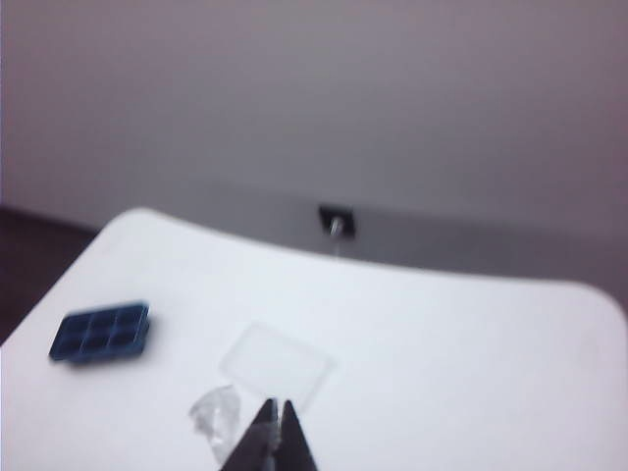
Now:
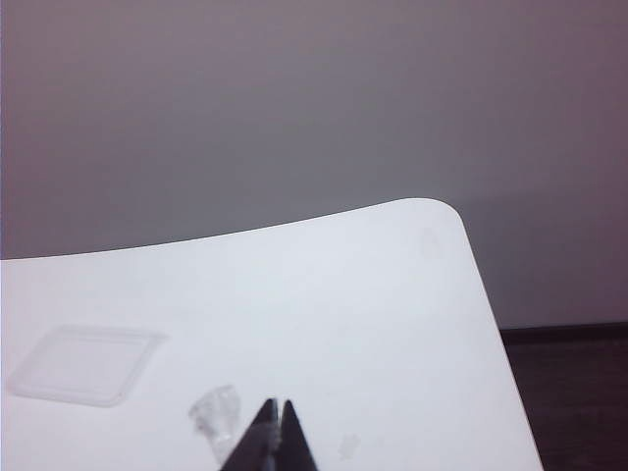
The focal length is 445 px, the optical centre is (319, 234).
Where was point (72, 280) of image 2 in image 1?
[264, 276]
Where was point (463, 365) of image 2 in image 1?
out of view
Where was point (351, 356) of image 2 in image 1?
[492, 446]
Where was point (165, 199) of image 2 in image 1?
[328, 171]
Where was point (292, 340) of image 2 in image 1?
[442, 410]
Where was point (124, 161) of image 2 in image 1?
[301, 133]
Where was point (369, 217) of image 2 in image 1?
[534, 296]
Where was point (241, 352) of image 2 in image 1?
[398, 404]
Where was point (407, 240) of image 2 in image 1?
[567, 338]
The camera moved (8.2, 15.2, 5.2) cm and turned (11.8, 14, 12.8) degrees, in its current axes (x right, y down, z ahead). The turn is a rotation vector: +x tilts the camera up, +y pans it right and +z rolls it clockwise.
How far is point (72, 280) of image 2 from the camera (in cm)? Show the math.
Match in image 1: (264, 276)
Lens distortion: small
With the camera's turn undone = (264, 276) rotated by (-11.8, -14, -12.8) degrees = (166, 403)
Shift in y = 403 - 280 = 123 px
Pixels from centre = 403 - 234 = 169 px
Depth = (focal length · move down - pixels from centre · move ahead) / shift = (445 · 15.2 - 169 · 5.2) / 123 = (6764 - 878.8) / 123 = 5885.2 / 123 = 47.8 cm
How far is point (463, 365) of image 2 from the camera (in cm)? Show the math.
Match in image 1: out of view, so can't triangulate
Depth ≈ 31.6 cm
